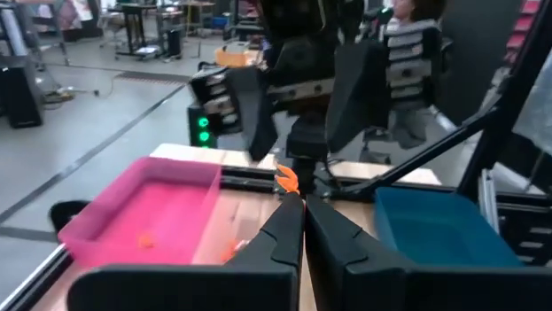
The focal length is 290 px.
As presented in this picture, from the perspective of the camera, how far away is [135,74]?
4.74 meters

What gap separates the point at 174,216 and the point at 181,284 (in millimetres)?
568

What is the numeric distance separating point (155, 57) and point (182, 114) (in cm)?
286.9

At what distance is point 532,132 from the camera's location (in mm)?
2134

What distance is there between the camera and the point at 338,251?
6.4 cm

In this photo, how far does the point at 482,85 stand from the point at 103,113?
13.126ft

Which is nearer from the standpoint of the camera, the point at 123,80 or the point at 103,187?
the point at 103,187

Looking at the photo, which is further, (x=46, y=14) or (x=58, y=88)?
(x=46, y=14)

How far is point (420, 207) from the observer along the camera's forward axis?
0.59 meters

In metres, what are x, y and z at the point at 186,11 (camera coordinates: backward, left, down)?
(-5.342, 1.657, -2.659)

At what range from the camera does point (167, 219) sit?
552 millimetres

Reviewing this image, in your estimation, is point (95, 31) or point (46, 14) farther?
point (95, 31)

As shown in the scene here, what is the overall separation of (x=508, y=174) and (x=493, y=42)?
125.3cm

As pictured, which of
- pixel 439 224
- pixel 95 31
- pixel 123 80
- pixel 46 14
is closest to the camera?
pixel 439 224

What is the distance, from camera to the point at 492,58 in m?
2.66

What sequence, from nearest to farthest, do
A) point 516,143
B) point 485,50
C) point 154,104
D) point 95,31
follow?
point 516,143
point 485,50
point 154,104
point 95,31

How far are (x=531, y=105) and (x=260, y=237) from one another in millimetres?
2919

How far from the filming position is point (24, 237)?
1.59 m

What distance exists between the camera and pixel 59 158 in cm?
236.2

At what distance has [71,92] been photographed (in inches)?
144.21

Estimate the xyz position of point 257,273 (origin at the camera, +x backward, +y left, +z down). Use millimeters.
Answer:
(-35, 2, 14)

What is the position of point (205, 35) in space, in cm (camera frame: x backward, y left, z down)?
(-557.0, 136.7, -230.8)

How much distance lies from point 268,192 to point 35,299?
0.42m
